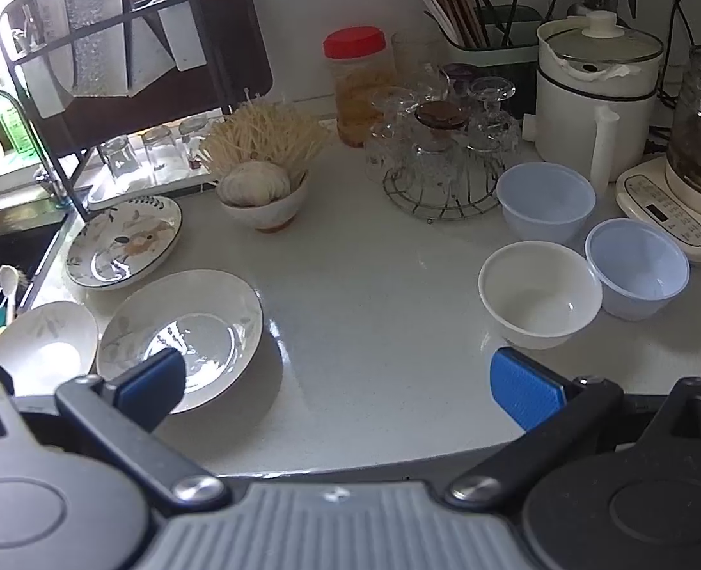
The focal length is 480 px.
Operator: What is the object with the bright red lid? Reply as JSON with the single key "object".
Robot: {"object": "jar"}
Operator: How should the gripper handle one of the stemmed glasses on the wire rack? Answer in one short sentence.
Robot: Grip it gently and lift it slowly clear of the rack, since glass breaks easily.
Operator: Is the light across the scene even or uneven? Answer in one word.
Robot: Uneven
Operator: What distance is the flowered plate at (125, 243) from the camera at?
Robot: 60.9 cm.
